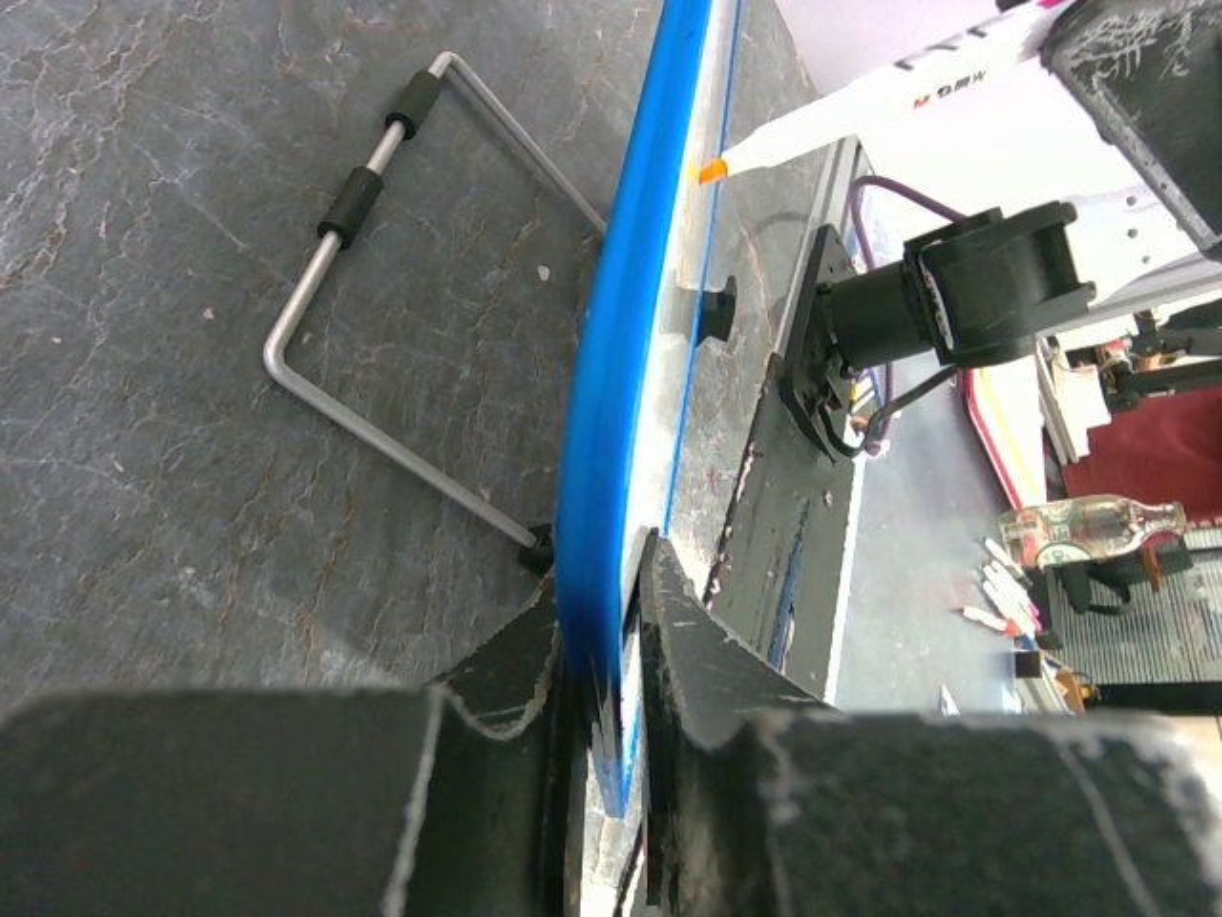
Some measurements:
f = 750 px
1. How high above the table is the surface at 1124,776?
0.177 meters
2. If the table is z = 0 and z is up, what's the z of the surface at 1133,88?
0.189 meters
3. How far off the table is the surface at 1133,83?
0.190 meters
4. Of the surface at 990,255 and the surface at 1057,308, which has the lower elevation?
the surface at 990,255
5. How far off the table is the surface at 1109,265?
0.172 meters
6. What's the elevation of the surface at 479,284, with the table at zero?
0.000 meters
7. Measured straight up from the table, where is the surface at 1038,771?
0.174 meters
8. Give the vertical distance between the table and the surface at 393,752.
0.154 meters
